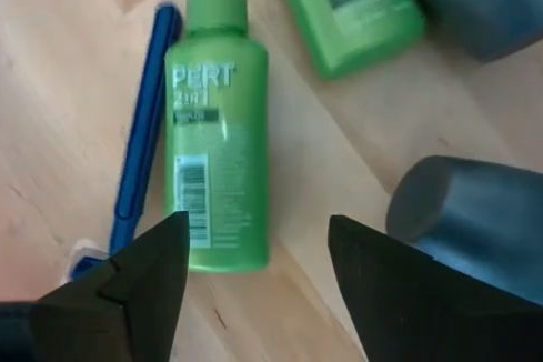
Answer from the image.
Prompt: Verify: TCP axis passes within 20 mm of the thin blue-handled razor at column 138, row 141. (Y/N)
Response: N.

Prompt: The rounded grey-black tube at column 491, row 217 is the target. How far do I shift sideways and vertically to align?
Response: Right: 60 mm, then up: 11 mm.

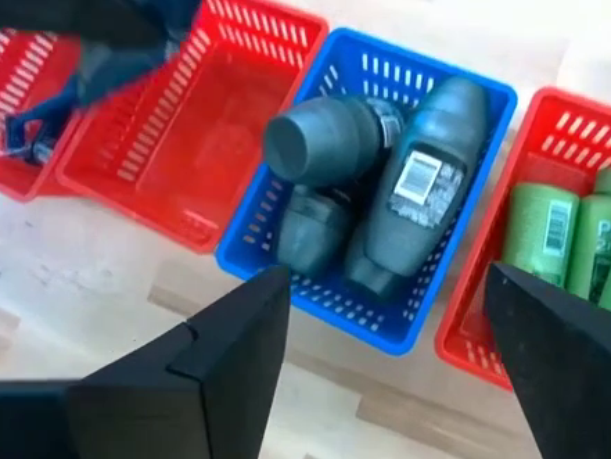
Prompt: The blue basket at column 360, row 309 is the target. How far do I shift sideways and vertically to align?
Response: Left: 7 mm, then down: 88 mm.

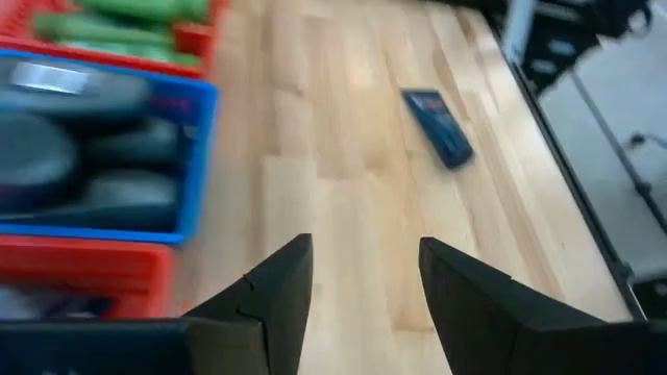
Prompt: The flat dark sachet at column 438, row 128 is the target. How far do I shift sideways and vertically to align?
Response: Right: 86 mm, then up: 2 mm.

